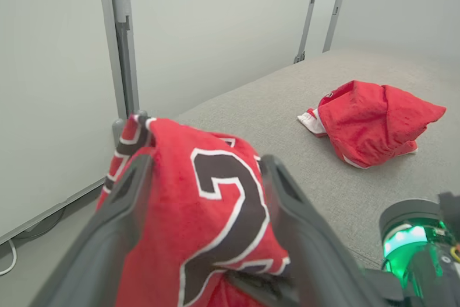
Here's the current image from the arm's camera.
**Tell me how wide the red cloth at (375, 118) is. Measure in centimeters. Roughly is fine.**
Approx. 16 centimeters

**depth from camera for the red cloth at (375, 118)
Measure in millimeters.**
Approx. 412 millimeters

